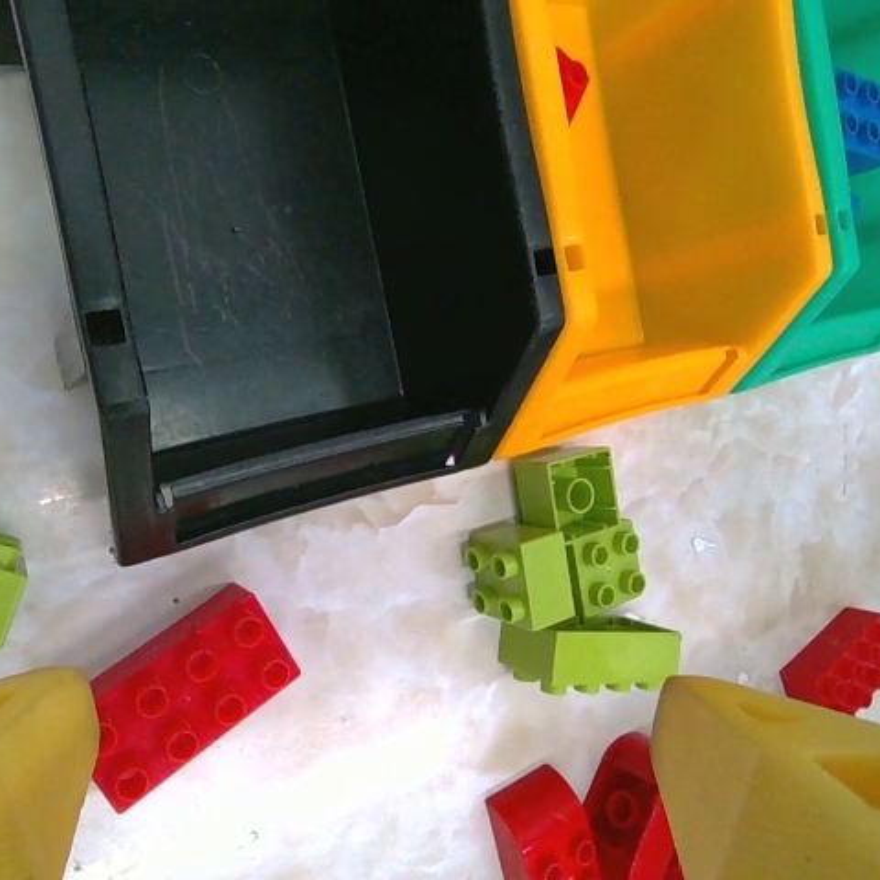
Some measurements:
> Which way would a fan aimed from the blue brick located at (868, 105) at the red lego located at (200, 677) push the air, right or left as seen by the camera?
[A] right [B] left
[B]
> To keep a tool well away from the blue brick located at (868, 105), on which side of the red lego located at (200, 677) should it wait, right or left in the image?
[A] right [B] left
[B]
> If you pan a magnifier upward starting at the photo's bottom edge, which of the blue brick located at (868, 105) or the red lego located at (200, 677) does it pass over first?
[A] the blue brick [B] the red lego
[B]
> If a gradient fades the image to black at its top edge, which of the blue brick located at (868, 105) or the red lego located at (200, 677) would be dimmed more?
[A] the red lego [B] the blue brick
[B]
